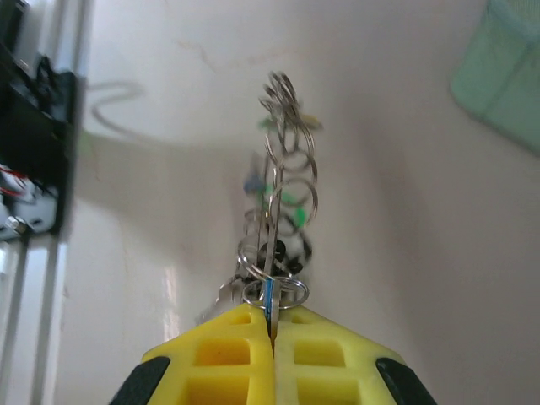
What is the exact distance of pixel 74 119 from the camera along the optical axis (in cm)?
35.1

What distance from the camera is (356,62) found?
337 millimetres

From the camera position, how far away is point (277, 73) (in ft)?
1.13

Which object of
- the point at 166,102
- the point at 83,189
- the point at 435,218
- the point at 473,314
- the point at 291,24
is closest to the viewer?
the point at 473,314

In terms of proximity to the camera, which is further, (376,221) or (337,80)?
(337,80)

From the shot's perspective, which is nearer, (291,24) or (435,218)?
(435,218)

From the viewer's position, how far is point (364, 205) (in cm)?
27.4

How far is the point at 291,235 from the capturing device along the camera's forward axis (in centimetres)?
26.7

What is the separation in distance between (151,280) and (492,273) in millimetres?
261

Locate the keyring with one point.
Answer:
[278,126]

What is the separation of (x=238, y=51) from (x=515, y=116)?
27.1 centimetres

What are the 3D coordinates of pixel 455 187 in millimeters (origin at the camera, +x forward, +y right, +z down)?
(270, 153, -12)

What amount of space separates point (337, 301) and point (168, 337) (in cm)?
13.1

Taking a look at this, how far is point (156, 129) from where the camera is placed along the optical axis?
1.098 feet

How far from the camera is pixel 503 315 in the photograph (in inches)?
8.97

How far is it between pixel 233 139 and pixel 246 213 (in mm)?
79

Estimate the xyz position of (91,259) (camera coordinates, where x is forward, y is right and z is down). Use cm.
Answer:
(28.6, -15.3, 4.9)

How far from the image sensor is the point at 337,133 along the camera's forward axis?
30.5 centimetres
